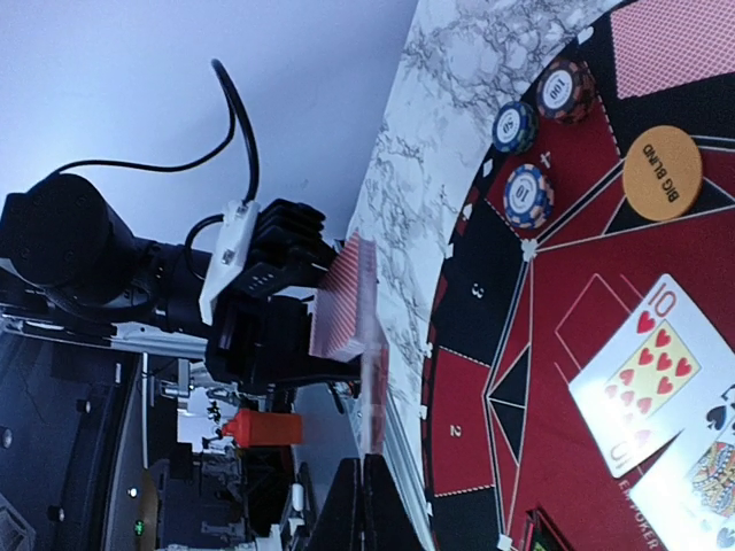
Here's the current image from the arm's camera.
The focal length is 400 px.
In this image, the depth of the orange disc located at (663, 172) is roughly 15.0 centimetres.
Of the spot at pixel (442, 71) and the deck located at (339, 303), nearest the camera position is the deck located at (339, 303).
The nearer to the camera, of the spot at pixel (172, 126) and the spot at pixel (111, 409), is the spot at pixel (172, 126).
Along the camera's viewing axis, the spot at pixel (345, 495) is 7.4 centimetres out.
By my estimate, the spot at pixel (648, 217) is 15.9 centimetres from the camera.
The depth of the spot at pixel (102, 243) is 15.6 centimetres.
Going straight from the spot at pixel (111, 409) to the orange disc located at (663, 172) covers 523.6 centimetres.
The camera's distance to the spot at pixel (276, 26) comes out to 50.6 centimetres.
